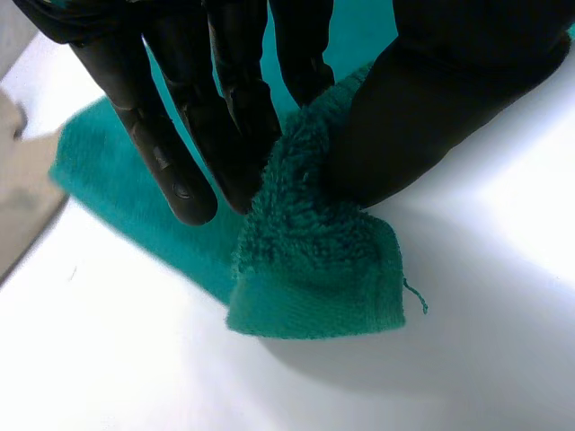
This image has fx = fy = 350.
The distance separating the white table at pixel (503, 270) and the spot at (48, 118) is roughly 48.4 centimetres.
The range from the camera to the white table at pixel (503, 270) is 14.8 centimetres.
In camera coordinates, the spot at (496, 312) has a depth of 14.4 centimetres.
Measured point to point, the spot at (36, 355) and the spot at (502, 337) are 28.7 centimetres apart.
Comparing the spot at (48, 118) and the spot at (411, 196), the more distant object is the spot at (48, 118).
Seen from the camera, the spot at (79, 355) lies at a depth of 22.8 centimetres.
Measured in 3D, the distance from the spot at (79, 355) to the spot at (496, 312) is 24.2 centimetres.
